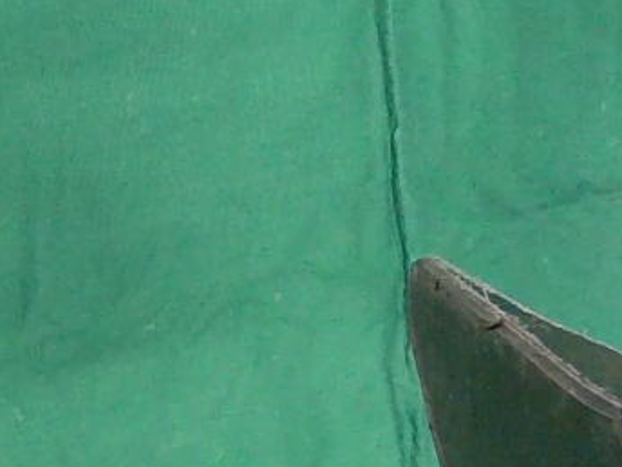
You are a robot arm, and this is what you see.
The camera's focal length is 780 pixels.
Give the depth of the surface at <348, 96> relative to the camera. 33.8 centimetres
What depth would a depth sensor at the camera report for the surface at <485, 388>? 11.2 centimetres
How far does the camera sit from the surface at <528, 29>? 38.1 centimetres
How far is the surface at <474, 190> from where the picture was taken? 38.2 centimetres
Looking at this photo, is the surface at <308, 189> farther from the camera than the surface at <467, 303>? yes
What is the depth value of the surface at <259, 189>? 32.4 centimetres
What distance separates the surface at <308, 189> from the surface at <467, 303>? 22.0 centimetres
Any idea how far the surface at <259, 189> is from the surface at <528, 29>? 15.7 centimetres
